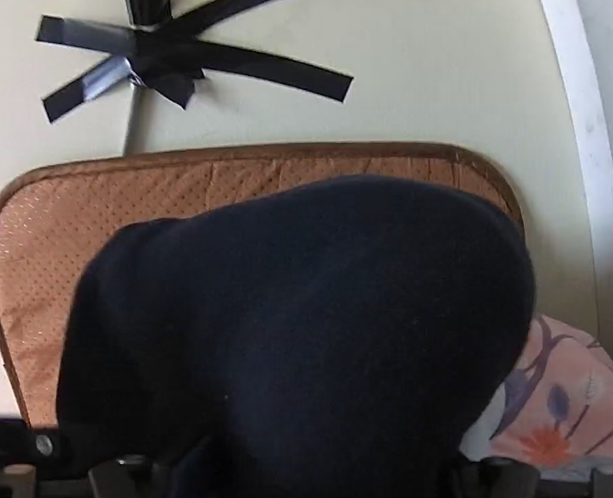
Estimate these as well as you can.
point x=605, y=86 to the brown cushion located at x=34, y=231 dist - 15.3 inches
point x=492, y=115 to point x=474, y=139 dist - 0.8 inches
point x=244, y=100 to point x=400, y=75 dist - 3.9 inches
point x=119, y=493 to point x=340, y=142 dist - 10.9 inches
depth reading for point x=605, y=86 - 11.0 inches
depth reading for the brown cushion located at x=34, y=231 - 12.5 inches
